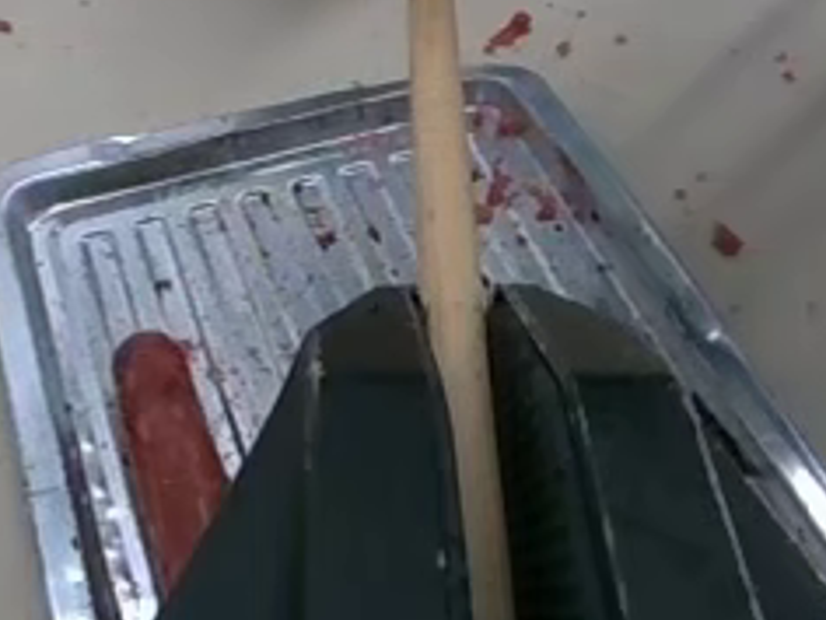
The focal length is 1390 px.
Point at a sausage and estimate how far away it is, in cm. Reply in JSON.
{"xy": [176, 471], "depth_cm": 24.5}
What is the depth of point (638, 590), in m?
0.07
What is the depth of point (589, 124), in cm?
31.5
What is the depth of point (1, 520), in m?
0.25
